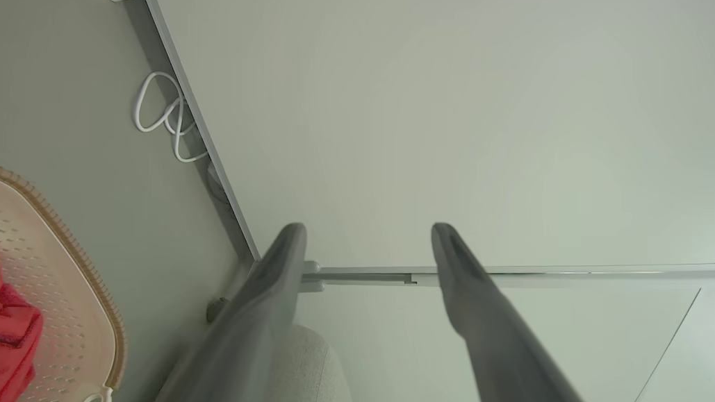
* **camera depth of the spot at pixel (216,204):** 35.2in
* **larger camera distance the spot at pixel (42,148) or the spot at pixel (554,153):** the spot at pixel (554,153)
* **the spot at pixel (215,77) depth estimate:** 26.5in
* **range to the spot at pixel (675,255):** 29.7in
* **the spot at pixel (381,163) range from camera:** 28.8in
* **camera depth of the spot at pixel (329,333):** 44.1in
